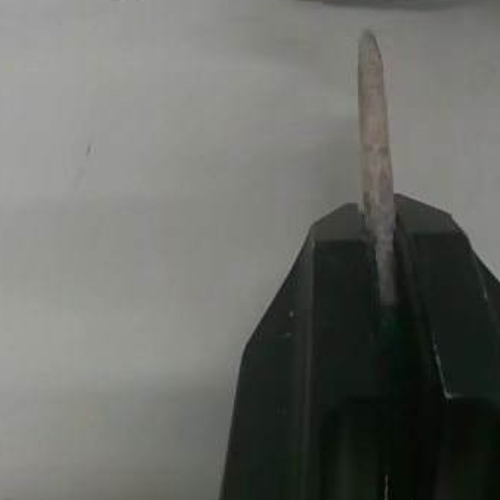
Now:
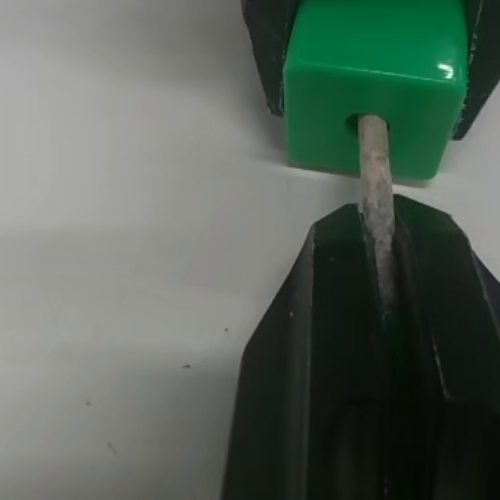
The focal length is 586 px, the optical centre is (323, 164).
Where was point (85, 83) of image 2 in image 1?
[209, 77]
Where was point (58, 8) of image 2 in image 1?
[174, 14]
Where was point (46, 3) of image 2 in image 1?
[163, 11]
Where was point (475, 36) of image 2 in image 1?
moved
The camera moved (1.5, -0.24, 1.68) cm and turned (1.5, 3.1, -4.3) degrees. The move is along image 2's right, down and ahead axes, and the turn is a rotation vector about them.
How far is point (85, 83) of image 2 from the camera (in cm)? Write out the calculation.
Same point in image 1: (209, 77)
Lens distortion: small
Without the rotation = (209, 77) rotated by (-1.5, -3.1, 4.3) degrees = (183, 82)
Parallax in x = 183 − 85 = 98 px
Pixels from centre = 183 − 323 = -140 px
Depth = (focal length × move right − pixels from centre × move ahead) / parallax = (586 × 1.5 − (-140) × 1.68) / 98 = (879 − (-235.2)) / 98 = 1114.2 / 98 = 11.4 cm
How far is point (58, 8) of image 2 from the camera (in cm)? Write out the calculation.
Same point in image 1: (174, 14)
Lens distortion: small
Without the rotation = (174, 14) rotated by (-1.5, -3.1, 4.3) degrees = (152, 16)
Parallax in x = 152 − 58 = 94 px
Pixels from centre = 152 − 323 = -171 px
Depth = (focal length × move right − pixels from centre × move ahead) / parallax = (586 × 1.5 − (-171) × 1.68) / 94 = (879 − (-287.28)) / 94 = 1166.28 / 94 = 12.4 cm
